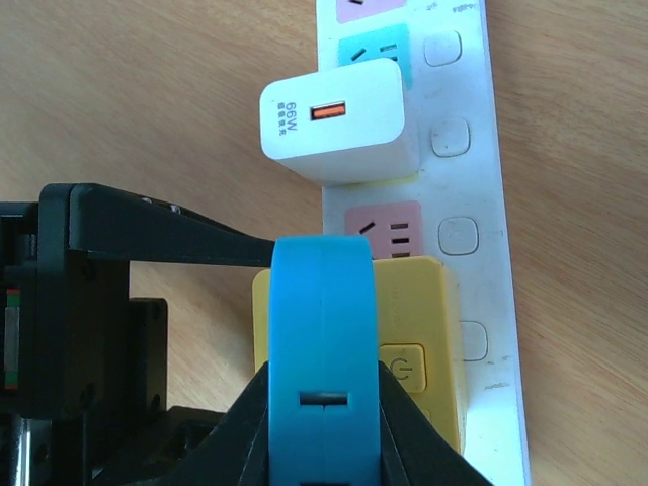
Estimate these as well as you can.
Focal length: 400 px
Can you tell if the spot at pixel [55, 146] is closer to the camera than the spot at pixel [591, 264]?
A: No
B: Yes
A
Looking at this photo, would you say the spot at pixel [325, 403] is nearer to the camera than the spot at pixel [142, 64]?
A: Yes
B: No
A
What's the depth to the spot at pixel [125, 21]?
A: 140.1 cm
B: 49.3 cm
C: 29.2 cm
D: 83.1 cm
C
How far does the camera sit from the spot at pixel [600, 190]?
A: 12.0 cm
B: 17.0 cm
B
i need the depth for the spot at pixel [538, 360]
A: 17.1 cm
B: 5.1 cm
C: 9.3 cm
A
